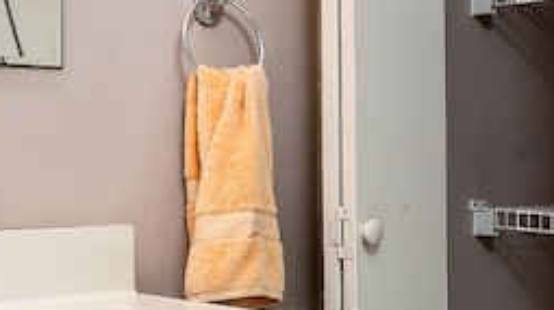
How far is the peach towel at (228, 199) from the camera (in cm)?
183.8
